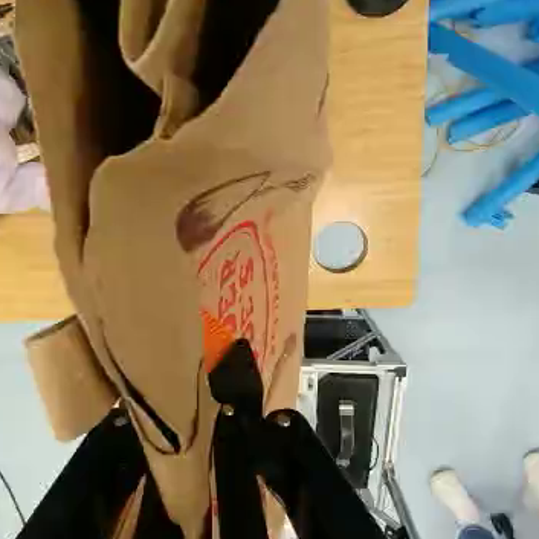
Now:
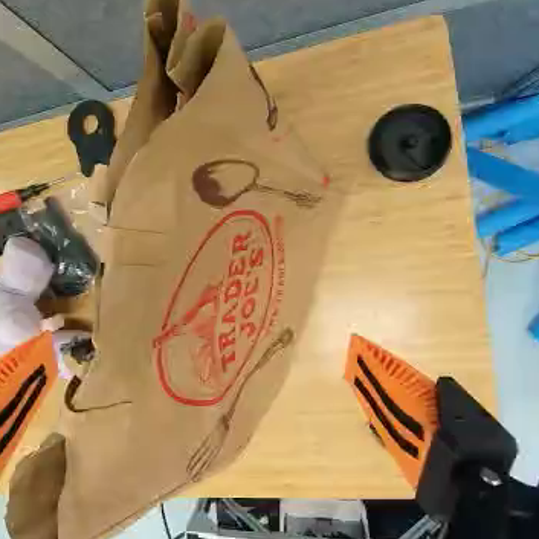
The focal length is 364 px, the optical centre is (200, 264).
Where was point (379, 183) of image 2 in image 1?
[348, 17]
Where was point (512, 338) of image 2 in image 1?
[445, 220]
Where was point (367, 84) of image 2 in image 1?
out of view
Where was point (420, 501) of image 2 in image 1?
on the gripper
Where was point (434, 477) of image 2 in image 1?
on the gripper
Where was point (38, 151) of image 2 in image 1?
out of view
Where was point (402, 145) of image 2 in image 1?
out of view
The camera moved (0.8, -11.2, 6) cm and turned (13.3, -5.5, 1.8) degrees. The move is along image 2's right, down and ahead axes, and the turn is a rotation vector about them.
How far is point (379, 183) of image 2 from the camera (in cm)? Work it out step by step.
In image 1: (348, 17)
Lens distortion: small
Corrected for the turn = (348, 17) rotated by (-13.3, 5.5, -1.8) degrees = (364, 114)
Shift in y = 114 - 183 = -69 px
Pixels from centre = 114 - 264 = -150 px
Depth = (focal length · move down - pixels from centre · move ahead) / shift = (364 · (-11.2) - (-150) · 6) / (-69) = (-4076.8 - (-900)) / (-69) = -3176.8 / (-69) = 46.0 cm
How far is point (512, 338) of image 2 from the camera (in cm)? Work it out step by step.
In image 1: (445, 220)
Lens distortion: small
Corrected for the turn = (445, 220) rotated by (-13.3, 5.5, -1.8) degrees = (498, 296)
Shift in y = 296 - 338 = -42 px
Pixels from centre = 296 - 264 = 32 px
Depth = (focal length · move down - pixels from centre · move ahead) / shift = (364 · (-11.2) - 32 · 6) / (-42) = (-4076.8 - 192) / (-42) = -4268.8 / (-42) = 101.6 cm
